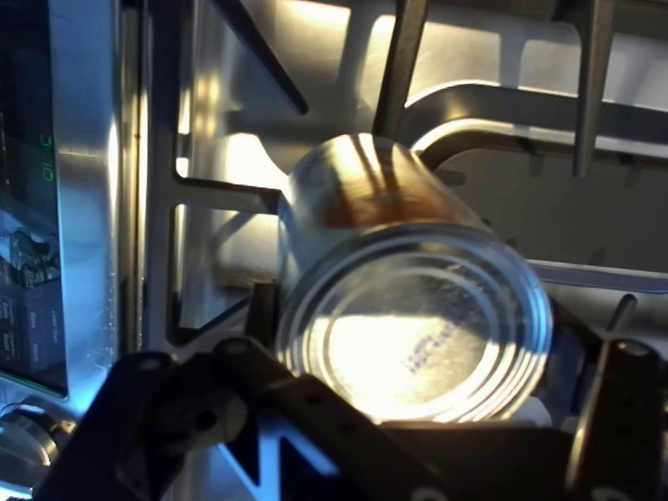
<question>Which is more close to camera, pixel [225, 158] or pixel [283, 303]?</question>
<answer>Pixel [283, 303]</answer>
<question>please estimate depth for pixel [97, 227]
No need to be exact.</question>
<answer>25 cm</answer>
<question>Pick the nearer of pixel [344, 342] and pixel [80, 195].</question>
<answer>Pixel [344, 342]</answer>
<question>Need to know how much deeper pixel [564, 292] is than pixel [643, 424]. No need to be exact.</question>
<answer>27 cm</answer>
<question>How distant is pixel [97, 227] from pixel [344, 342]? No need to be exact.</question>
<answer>17 cm</answer>
